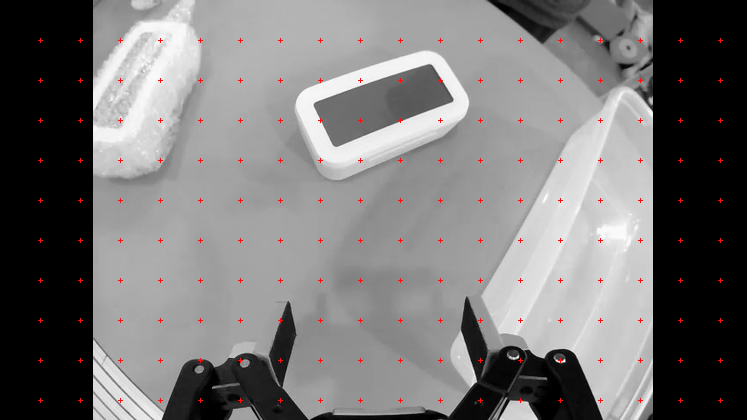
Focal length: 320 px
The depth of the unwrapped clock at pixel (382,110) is 9.3 inches.
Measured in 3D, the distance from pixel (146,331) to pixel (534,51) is 20.9 inches.
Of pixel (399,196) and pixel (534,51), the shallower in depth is pixel (399,196).
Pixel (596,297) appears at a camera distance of 11.7 inches.
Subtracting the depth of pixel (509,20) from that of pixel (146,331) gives -4.3 inches.
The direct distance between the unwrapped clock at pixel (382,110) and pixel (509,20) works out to 10.4 inches.
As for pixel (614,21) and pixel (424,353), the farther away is pixel (614,21).
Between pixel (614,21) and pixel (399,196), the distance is 90.0 inches.
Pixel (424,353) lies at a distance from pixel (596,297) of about 8.6 inches.
